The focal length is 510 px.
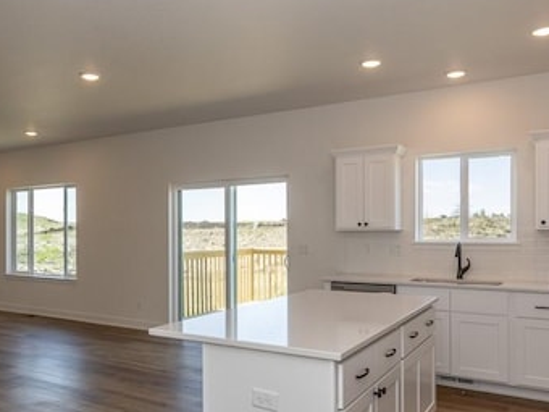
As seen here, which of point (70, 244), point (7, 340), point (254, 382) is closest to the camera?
point (254, 382)

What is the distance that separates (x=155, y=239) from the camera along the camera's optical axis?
6.67 meters

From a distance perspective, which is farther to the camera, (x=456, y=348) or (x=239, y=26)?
(x=456, y=348)

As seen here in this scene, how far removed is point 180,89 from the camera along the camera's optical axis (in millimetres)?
4743

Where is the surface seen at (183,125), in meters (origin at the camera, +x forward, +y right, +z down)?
(6.40, -1.17, -1.01)

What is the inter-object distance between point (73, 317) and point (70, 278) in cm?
59

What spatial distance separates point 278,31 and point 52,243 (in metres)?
5.95

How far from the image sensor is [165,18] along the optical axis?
10.3ft

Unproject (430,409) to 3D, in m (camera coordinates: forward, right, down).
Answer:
(3.29, 0.99, 1.31)

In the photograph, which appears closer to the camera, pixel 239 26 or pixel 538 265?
pixel 239 26

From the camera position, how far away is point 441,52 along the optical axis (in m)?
3.91

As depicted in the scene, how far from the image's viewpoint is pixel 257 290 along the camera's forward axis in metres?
6.21

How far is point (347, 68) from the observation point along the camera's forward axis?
168 inches

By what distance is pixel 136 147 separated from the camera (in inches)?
271

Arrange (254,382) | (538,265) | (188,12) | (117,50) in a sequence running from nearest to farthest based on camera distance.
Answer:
(254,382) → (188,12) → (117,50) → (538,265)

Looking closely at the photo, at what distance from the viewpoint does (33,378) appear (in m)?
4.42

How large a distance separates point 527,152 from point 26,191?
7.22 metres

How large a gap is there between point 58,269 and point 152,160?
258 centimetres

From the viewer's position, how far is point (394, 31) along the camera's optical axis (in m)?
3.48

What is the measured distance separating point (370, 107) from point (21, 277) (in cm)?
614

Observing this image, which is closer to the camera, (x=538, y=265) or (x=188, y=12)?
(x=188, y=12)

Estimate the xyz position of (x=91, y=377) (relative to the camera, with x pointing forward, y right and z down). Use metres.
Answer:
(4.48, -1.68, 1.56)

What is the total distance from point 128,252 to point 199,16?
447cm
